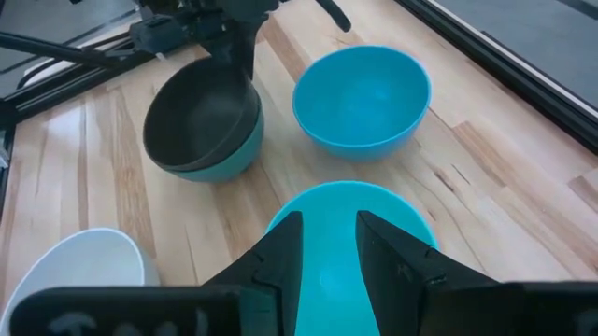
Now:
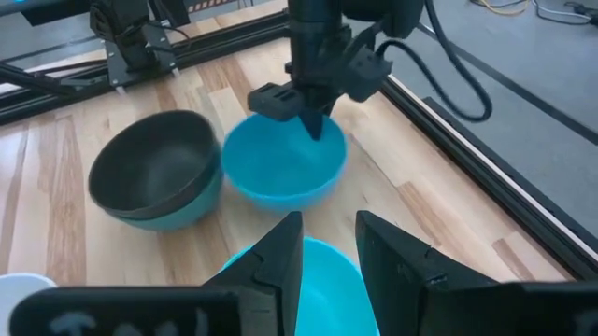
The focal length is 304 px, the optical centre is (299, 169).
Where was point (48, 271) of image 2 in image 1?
[120, 227]
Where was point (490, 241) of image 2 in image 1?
[565, 179]
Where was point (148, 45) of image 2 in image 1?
[180, 5]
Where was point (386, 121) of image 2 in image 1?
[437, 59]
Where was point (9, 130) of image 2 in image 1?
[70, 105]
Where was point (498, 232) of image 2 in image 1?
[576, 170]
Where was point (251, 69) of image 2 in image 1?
[286, 19]
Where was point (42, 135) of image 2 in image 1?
[97, 108]
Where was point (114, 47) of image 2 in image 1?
[149, 12]
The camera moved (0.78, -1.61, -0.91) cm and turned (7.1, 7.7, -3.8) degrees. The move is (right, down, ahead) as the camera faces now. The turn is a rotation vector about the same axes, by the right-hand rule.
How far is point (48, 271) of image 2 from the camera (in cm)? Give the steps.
Same point in image 1: (120, 227)
Lens distortion: small
Corrected for the turn = (120, 227) rotated by (-7.1, -7.7, 3.8) degrees = (47, 260)
Shift in y = 260 − 271 = -11 px
Pixels from centre = 260 − 169 = 91 px
Depth = (focal length × move down − pixels from centre × move ahead) / shift = (304 × (-1.61) − 91 × (-0.91)) / (-11) = (-489.44 − (-82.81)) / (-11) = -406.63 / (-11) = 37.0 cm
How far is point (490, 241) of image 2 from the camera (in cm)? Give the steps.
Same point in image 1: (565, 179)
Lens distortion: small
Corrected for the turn = (565, 179) rotated by (-7.1, -7.7, 3.8) degrees = (501, 229)
Shift in y = 229 − 241 = -12 px
Pixels from centre = 229 − 169 = 60 px
Depth = (focal length × move down − pixels from centre × move ahead) / shift = (304 × (-1.61) − 60 × (-0.91)) / (-12) = (-489.44 − (-54.6)) / (-12) = -434.84 / (-12) = 36.2 cm
